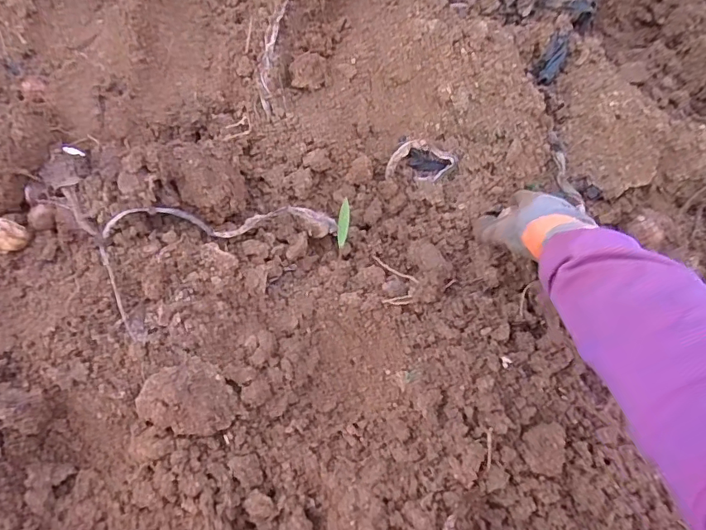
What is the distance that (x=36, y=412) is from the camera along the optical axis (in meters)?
0.450

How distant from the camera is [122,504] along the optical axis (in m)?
0.457

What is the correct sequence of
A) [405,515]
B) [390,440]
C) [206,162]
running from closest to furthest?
[405,515], [390,440], [206,162]

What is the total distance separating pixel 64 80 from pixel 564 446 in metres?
0.763

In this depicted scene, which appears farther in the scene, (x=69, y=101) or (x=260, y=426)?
(x=69, y=101)

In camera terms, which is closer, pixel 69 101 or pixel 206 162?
pixel 206 162

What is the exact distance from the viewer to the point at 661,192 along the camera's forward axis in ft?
1.983

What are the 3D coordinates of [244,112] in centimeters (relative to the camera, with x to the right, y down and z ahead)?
(-14.3, -20.0, 62.8)

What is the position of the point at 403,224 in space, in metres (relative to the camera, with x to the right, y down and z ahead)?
(0.062, -0.050, 0.606)

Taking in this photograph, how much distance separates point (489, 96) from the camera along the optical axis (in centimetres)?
58.5

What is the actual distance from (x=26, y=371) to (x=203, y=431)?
196mm

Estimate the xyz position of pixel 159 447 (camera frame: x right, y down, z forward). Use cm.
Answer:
(-18.3, 17.2, 44.9)

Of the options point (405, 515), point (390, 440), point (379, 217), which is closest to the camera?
point (405, 515)

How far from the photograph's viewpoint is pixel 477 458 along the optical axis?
44.9 centimetres

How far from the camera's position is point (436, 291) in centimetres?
54.6

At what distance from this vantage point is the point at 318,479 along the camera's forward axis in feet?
1.604

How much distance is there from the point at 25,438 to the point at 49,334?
4.06 inches

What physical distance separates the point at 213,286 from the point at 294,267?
106 mm

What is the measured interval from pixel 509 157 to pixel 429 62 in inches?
5.94

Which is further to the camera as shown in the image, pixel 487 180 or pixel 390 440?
pixel 487 180

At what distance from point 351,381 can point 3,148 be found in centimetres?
49.3

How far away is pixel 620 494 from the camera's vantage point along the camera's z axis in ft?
1.448

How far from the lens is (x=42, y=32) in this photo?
2.202 feet
